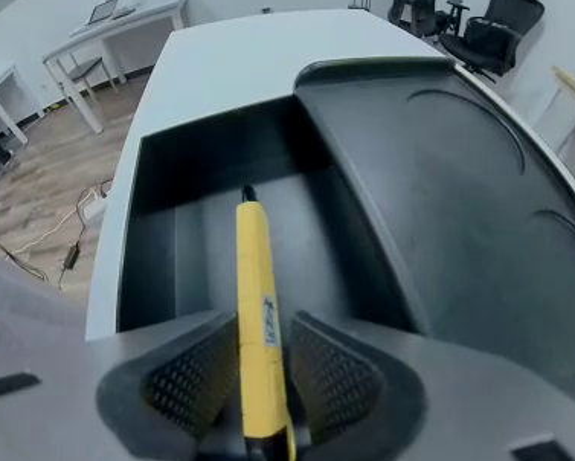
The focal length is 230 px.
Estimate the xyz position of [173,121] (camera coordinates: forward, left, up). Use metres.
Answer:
(0.241, 0.141, 0.133)

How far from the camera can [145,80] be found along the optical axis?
1760mm

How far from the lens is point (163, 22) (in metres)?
1.446

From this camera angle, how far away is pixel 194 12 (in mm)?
1463

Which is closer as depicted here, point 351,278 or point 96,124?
point 351,278

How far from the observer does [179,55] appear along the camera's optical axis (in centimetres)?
34.9

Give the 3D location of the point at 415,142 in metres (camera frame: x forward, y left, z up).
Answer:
(0.104, -0.065, 0.042)

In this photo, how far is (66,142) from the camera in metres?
1.363

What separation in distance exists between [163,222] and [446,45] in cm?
222.9

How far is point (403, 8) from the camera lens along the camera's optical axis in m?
1.359

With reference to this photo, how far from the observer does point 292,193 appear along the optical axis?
170 millimetres

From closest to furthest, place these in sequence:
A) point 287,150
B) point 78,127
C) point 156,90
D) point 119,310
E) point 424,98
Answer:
point 119,310, point 424,98, point 287,150, point 156,90, point 78,127

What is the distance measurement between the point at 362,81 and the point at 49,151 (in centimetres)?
250.9

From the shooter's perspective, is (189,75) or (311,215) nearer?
(311,215)

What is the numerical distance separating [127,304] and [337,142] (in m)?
0.126

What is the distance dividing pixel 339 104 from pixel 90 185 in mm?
1662

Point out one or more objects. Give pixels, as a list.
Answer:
- utility knife (253,298)

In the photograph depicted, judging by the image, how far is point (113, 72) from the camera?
164.6 centimetres
